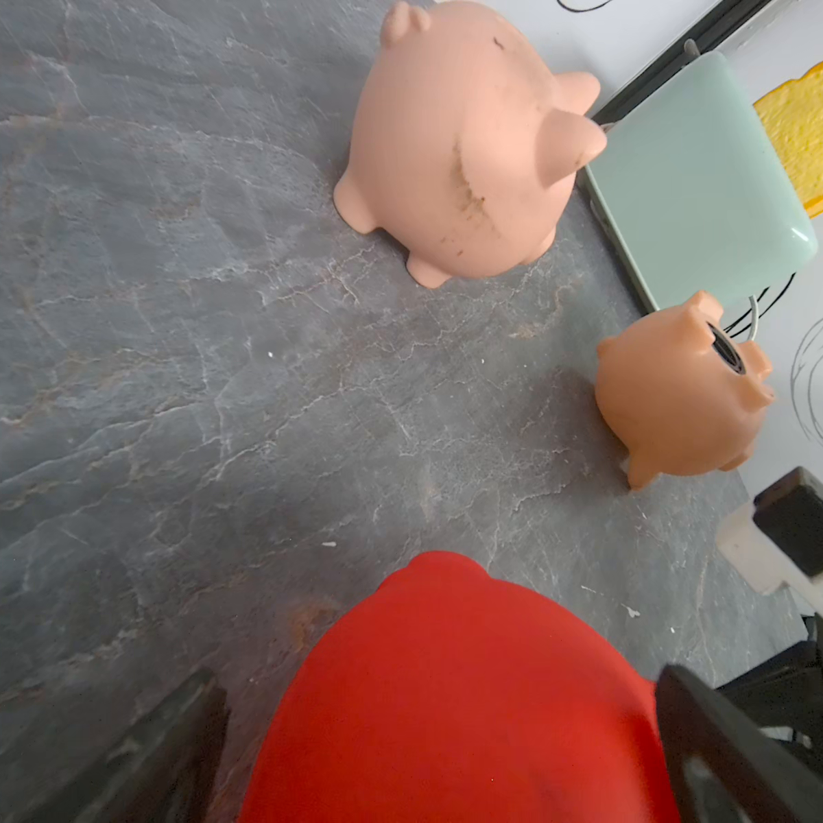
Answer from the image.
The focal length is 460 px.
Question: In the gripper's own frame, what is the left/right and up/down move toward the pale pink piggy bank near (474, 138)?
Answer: 0.6 in to the right and 3.9 in up

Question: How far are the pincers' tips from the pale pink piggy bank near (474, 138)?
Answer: Around 7.3 in

